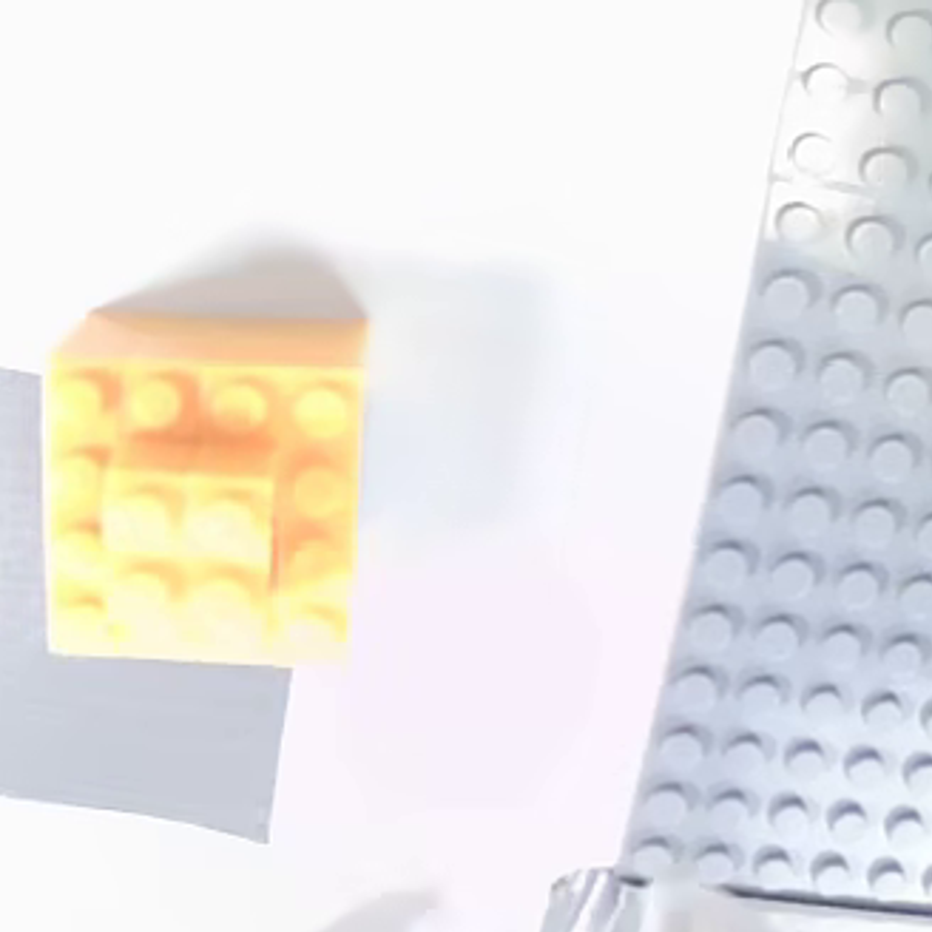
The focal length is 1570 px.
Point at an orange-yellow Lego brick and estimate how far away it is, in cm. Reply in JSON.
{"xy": [203, 439], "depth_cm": 15.1}
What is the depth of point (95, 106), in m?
0.156
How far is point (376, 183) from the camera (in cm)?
16.1
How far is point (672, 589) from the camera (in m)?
0.181
